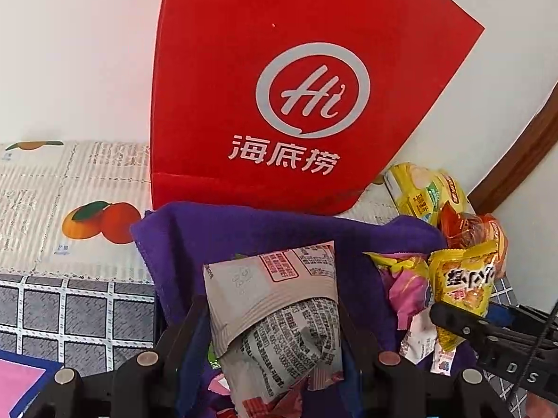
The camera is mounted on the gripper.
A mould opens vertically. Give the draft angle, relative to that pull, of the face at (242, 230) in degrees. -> 42 deg
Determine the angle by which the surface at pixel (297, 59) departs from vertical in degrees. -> 3 deg
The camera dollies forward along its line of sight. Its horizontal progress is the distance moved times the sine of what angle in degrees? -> 45 deg
